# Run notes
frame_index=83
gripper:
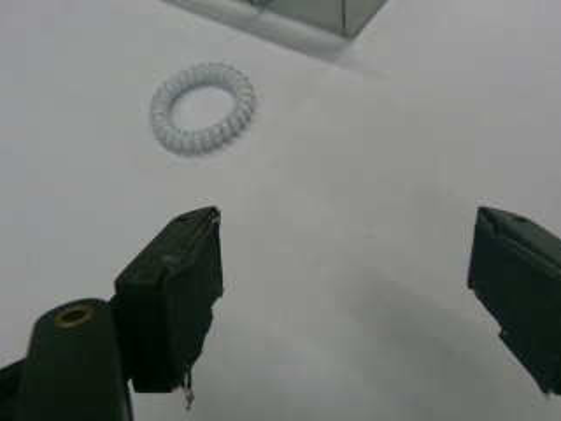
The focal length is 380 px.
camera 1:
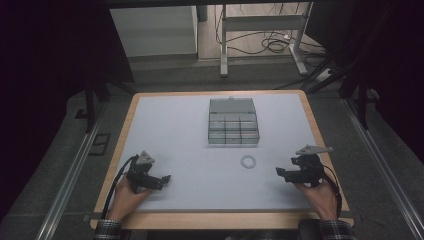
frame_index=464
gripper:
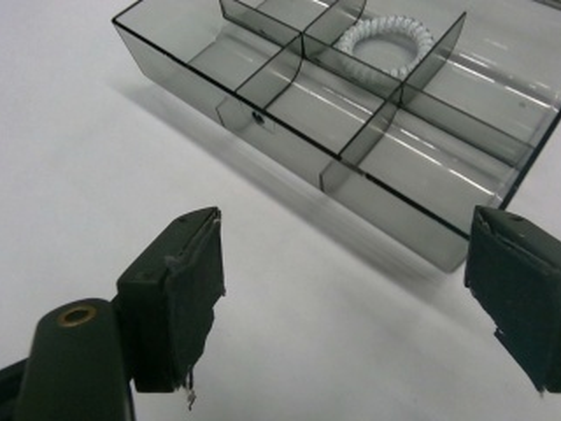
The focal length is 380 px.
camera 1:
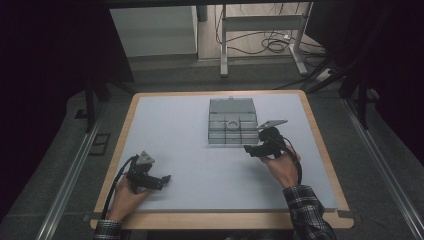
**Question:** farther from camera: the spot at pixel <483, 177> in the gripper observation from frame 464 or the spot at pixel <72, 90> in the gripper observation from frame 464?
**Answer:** the spot at pixel <72, 90> in the gripper observation from frame 464

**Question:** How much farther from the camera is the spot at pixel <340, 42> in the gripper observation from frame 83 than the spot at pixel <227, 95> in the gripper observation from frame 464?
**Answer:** 48 millimeters

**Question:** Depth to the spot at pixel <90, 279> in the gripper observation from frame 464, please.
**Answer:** about 172 millimeters

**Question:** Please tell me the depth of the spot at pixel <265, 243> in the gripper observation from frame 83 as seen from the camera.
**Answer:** about 157 millimeters

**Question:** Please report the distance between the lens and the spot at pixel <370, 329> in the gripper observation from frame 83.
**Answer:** about 135 millimeters

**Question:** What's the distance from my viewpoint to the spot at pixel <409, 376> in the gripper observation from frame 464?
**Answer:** about 136 millimeters

